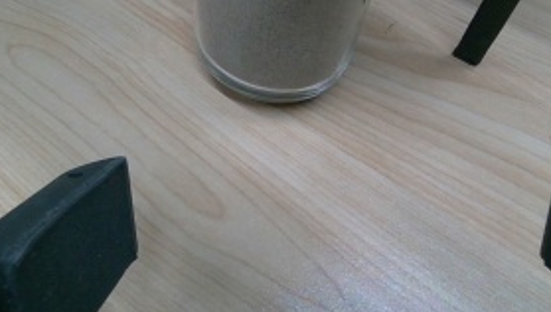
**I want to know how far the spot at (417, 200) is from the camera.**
approximately 13 cm

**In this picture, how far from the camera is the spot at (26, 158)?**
approximately 12 cm

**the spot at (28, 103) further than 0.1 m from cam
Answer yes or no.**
yes

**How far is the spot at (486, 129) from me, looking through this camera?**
approximately 16 cm

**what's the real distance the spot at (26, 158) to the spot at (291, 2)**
approximately 9 cm

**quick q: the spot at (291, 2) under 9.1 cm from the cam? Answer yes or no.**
no

